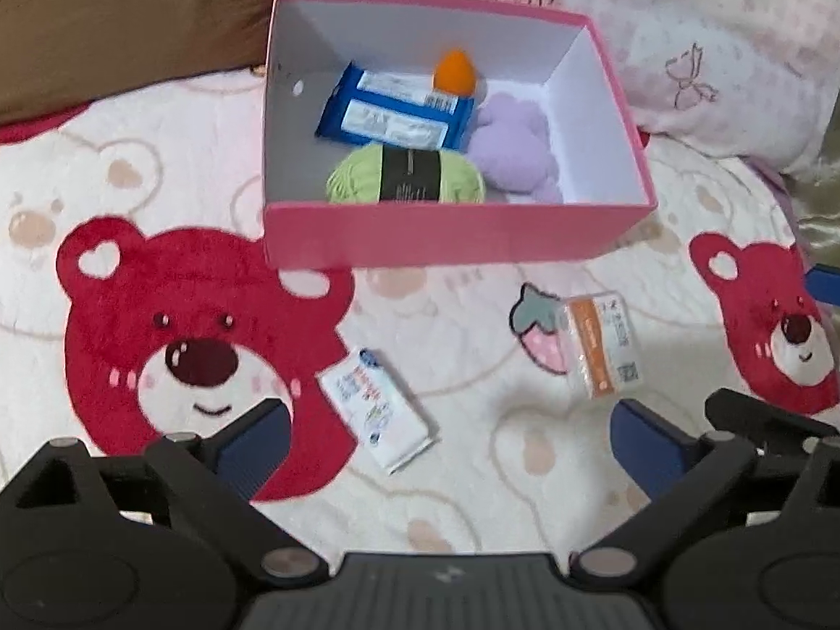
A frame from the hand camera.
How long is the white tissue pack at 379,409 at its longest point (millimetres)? 83 mm
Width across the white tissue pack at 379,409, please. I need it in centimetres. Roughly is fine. 5 cm
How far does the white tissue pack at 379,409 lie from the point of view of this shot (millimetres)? 365 mm
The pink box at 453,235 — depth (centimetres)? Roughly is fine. 38 cm
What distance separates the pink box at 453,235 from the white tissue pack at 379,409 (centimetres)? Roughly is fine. 13 cm
